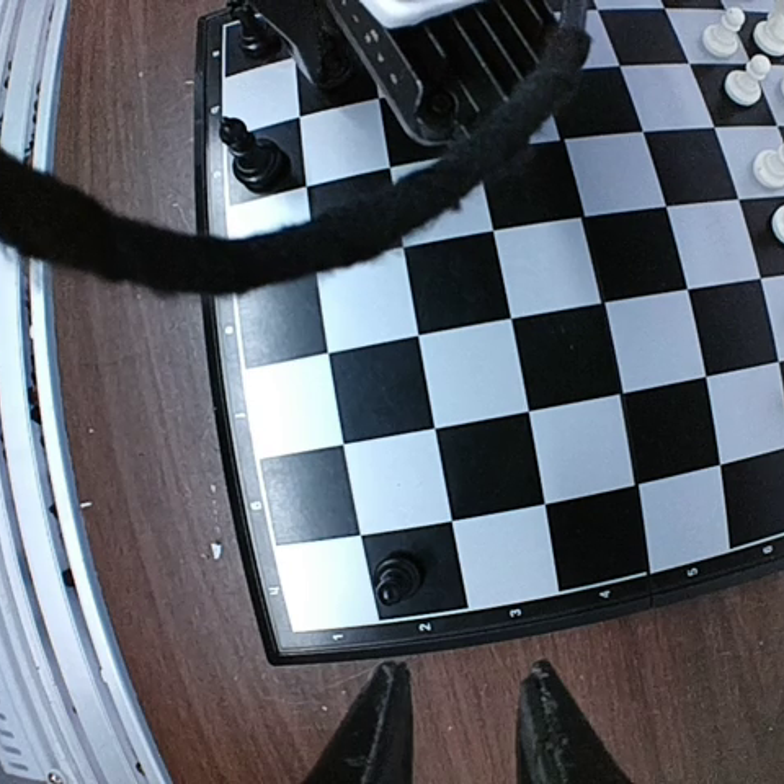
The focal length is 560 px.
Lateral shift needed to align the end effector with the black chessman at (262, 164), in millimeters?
About 72 millimeters to the left, I think.
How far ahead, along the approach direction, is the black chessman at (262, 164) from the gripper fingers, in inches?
5.4 inches forward.
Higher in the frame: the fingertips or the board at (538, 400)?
In the frame, the board at (538, 400) appears higher than the fingertips.
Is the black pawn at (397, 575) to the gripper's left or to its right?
From what I can see, left.
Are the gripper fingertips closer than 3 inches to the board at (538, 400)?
no
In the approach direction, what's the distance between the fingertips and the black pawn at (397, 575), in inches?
2.9 inches.
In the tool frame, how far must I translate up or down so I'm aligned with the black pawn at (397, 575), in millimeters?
You'd move 39 millimeters down.
